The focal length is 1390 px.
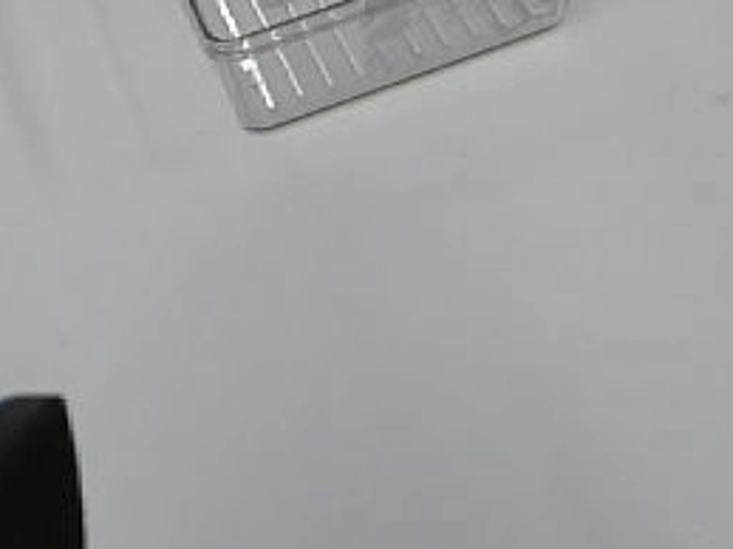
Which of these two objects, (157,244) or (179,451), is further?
(157,244)

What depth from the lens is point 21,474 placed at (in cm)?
10.8

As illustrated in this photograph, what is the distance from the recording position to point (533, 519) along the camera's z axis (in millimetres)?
385

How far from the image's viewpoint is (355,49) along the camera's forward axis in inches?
18.13

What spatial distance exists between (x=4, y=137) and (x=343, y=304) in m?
0.138

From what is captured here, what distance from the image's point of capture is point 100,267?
0.447 m

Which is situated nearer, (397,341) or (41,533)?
(41,533)

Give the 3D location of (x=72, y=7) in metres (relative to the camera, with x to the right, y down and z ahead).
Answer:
(-0.108, -0.098, 0.514)

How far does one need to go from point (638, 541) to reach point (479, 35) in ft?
0.608

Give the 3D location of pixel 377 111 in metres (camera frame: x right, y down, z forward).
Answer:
(0.004, -0.055, 0.474)

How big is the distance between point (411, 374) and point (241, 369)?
5.0 centimetres

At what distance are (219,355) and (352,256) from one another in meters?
0.051

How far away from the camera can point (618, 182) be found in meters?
0.448

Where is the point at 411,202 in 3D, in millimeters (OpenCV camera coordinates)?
(15, -23, 451)

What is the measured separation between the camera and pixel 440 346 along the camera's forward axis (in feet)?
1.375

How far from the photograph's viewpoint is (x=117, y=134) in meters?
0.477

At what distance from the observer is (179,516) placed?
0.396 meters

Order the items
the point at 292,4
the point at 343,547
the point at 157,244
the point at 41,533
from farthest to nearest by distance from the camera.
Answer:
the point at 292,4 → the point at 157,244 → the point at 343,547 → the point at 41,533

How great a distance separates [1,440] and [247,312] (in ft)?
1.058

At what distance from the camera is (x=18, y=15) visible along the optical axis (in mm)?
514

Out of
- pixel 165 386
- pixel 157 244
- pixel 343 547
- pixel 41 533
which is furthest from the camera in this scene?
pixel 157 244

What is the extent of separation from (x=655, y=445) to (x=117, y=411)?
15.4 centimetres
